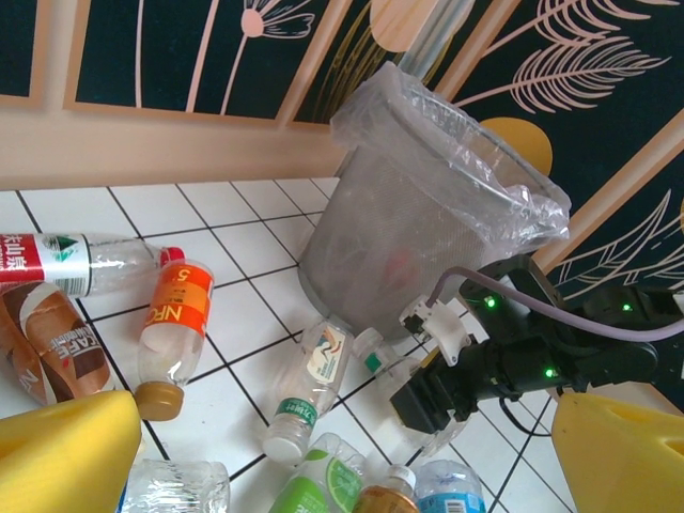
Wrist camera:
Give me the depth of the beige-labelled bottle located at [314, 374].
[A] 19.6 cm
[B] 42.8 cm
[C] 29.0 cm
[D] 13.3 cm
=> [B]
How far is pixel [89, 208] from where the picture was taken?
[A] 26.3 cm
[B] 51.2 cm
[C] 99.7 cm
[D] 193.9 cm
=> [B]
Who's closer to the camera, pixel [169, 336] or pixel [653, 238]?
[A] pixel [169, 336]
[B] pixel [653, 238]
=> [A]
What distance is pixel [102, 430] from the camera at?
[A] 4.2 cm
[B] 15.7 cm
[C] 8.1 cm
=> [C]
